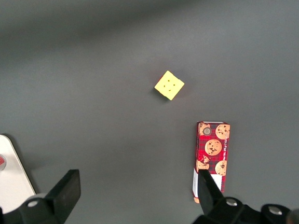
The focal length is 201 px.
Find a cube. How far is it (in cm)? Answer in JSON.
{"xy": [169, 85], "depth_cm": 51.7}
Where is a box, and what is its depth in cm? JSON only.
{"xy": [211, 160], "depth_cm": 56.5}
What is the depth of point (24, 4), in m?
0.534
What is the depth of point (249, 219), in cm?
8.9
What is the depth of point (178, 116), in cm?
58.5
